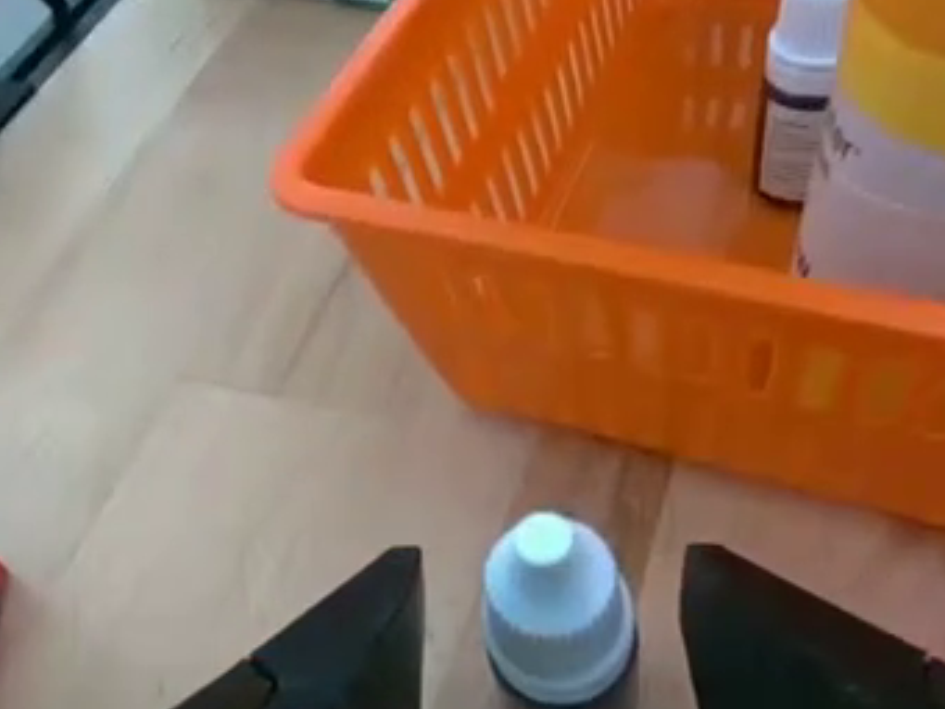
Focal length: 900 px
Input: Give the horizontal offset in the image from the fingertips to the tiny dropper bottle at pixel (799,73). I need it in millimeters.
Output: About 47 mm to the right, I think.
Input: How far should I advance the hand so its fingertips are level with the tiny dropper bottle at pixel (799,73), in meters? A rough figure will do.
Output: I'd say 0.07 m.
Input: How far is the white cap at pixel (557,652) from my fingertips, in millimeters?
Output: Something like 16 mm.
